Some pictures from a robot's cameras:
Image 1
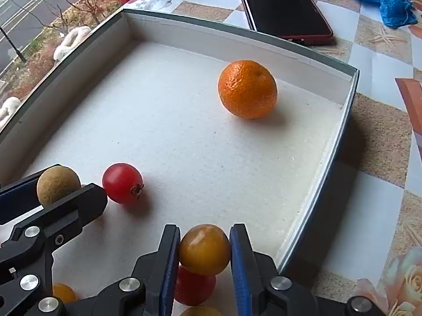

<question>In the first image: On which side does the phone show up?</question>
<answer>right</answer>
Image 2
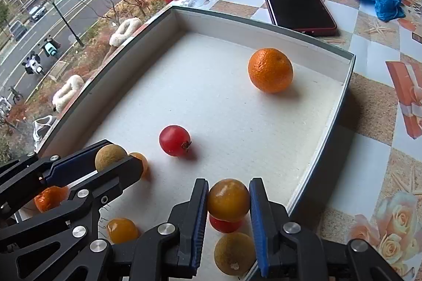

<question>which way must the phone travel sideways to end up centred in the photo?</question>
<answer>left</answer>
